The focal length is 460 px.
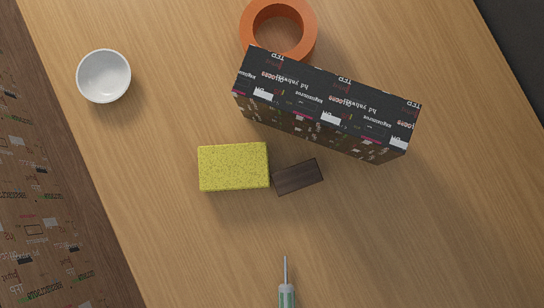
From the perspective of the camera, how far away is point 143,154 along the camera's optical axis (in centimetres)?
71.4

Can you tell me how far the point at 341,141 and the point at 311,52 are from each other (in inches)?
6.53

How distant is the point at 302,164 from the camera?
676 millimetres

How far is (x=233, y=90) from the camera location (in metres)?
0.55

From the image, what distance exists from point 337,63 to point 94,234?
100.5 cm

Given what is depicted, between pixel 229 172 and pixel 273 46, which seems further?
pixel 273 46

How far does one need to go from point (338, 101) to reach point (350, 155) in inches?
6.84

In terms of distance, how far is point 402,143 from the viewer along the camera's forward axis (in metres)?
0.54

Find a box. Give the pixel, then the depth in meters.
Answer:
(324, 107), 0.543 meters

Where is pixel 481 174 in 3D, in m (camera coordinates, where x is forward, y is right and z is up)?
(0.693, 0.314, -0.031)

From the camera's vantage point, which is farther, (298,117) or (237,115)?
(237,115)

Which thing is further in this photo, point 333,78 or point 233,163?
point 233,163

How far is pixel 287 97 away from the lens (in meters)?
0.55

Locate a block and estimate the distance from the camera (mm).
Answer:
(296, 177), 674 mm

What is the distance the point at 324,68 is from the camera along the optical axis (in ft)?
2.36

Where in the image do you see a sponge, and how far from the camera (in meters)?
[233,166], 0.671 meters

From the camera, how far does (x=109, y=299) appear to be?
54.04 inches

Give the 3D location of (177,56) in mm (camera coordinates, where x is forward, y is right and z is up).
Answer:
(728, -149, 154)

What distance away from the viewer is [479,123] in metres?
0.70

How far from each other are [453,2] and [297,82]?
34.4 cm
